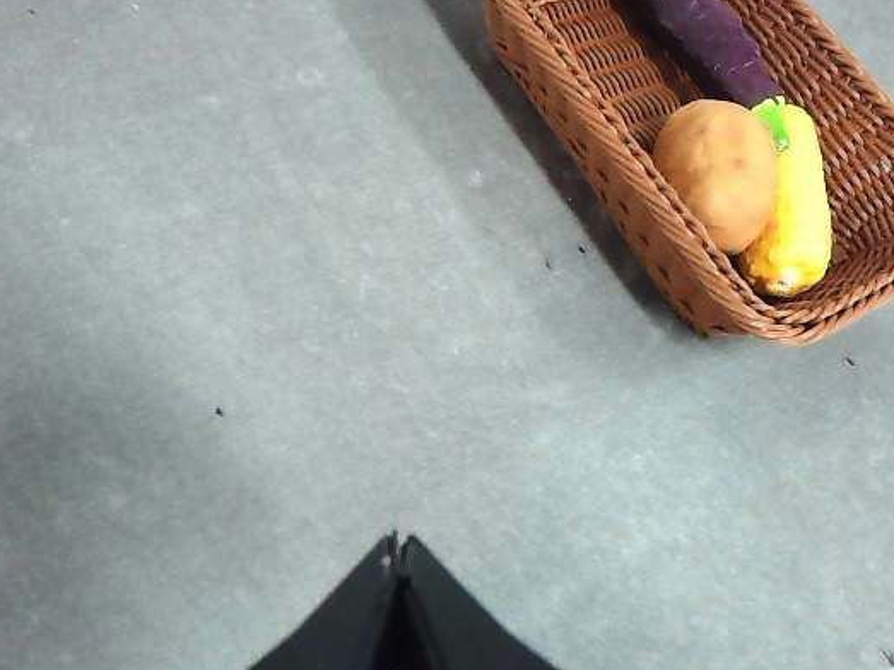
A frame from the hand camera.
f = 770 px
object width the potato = 5.3 centimetres
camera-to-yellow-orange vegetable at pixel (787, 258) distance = 36.8 centimetres
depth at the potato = 35.6 centimetres
